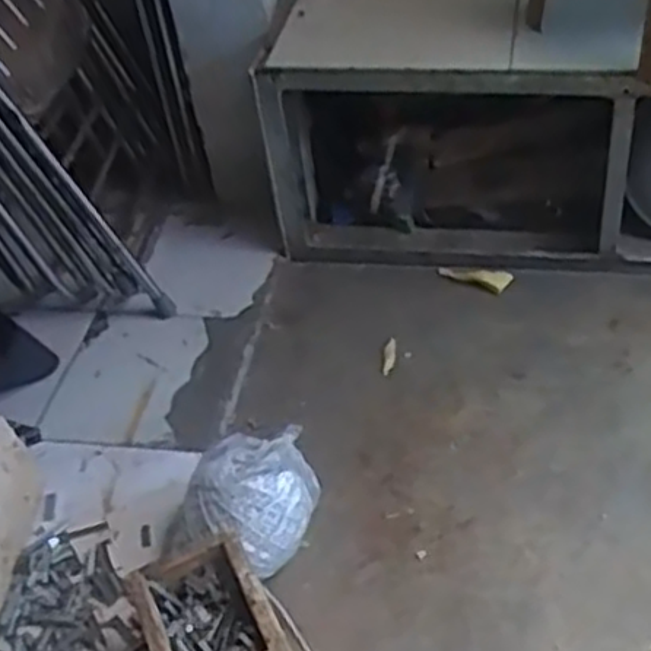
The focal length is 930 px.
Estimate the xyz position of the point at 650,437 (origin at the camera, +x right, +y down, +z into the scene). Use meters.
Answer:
(0.482, 0.166, 1.344)

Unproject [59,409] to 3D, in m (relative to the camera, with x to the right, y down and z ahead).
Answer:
(-0.399, 0.127, 1.453)

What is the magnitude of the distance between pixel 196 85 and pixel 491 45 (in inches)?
20.27

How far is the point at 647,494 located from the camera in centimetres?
127.1

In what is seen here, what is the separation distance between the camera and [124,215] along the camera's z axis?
5.970 ft

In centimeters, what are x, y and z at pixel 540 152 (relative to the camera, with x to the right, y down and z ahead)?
(36.9, -29.7, 157.6)

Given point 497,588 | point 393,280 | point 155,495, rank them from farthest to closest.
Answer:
1. point 393,280
2. point 155,495
3. point 497,588

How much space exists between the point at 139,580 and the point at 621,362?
80.7 centimetres

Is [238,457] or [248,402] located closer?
[238,457]

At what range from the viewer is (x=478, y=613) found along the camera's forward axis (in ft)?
3.852

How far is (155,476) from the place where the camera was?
1.398m

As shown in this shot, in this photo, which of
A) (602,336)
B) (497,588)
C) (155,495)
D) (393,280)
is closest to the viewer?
(497,588)

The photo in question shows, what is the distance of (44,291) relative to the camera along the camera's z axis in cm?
162.0

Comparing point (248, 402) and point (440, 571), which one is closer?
point (440, 571)

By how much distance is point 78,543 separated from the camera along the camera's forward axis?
129.9 cm

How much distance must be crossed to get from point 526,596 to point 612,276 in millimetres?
644

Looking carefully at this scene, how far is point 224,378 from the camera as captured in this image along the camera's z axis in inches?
59.79

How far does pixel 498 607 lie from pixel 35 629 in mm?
586

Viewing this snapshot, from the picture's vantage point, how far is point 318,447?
1.401 meters

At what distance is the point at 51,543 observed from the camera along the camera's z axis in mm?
1298

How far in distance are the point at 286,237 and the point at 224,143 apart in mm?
219

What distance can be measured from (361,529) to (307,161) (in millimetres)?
689

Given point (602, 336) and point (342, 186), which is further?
point (342, 186)
